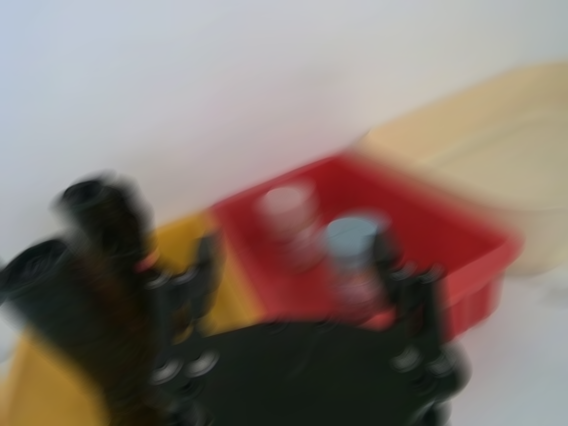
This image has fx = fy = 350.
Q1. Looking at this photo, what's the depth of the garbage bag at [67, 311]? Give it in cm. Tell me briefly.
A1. Its depth is about 17.8 cm.

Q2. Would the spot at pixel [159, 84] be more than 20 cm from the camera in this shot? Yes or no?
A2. yes

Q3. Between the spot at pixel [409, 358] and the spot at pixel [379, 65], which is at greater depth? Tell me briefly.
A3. The spot at pixel [379, 65] lies farther out.

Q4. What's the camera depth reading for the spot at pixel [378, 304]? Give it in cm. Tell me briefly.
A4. 28.5 cm, roughly.

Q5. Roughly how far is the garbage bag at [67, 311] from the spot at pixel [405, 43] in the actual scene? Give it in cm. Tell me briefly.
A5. The distance is about 46.7 cm.

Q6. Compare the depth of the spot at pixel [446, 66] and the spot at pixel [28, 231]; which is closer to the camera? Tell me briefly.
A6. the spot at pixel [28, 231]

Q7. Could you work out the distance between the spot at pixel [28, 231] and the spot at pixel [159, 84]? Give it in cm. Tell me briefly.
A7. Roughly 17.8 cm in a straight line.

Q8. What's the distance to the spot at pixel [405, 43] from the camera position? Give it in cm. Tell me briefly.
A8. 44.8 cm.

